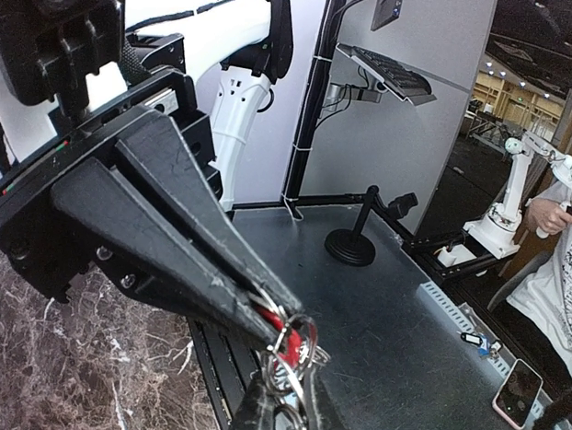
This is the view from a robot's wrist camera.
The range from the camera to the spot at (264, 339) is 79 mm.
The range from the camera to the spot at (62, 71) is 59 mm.
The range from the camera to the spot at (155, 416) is 293 mm.
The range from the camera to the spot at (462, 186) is 3608 mm.
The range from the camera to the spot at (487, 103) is 4800 mm.
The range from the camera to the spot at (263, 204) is 741 mm.
